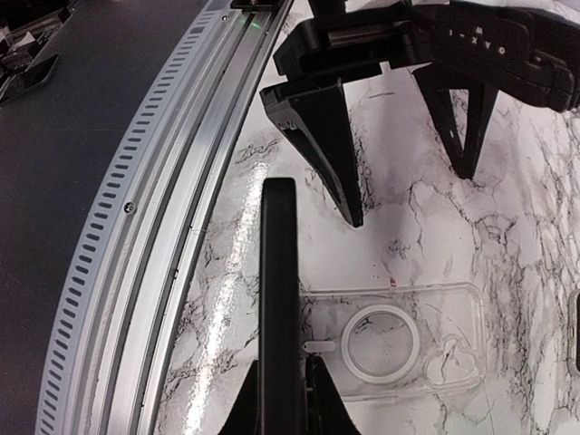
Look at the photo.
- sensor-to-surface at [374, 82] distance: 280 millimeters
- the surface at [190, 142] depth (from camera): 279 millimeters
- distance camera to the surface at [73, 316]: 227 millimeters
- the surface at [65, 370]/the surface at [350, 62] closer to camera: The surface at [350, 62]
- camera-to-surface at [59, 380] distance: 205 millimeters
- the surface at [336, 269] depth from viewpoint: 218 millimeters
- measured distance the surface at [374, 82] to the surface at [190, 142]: 187 millimeters
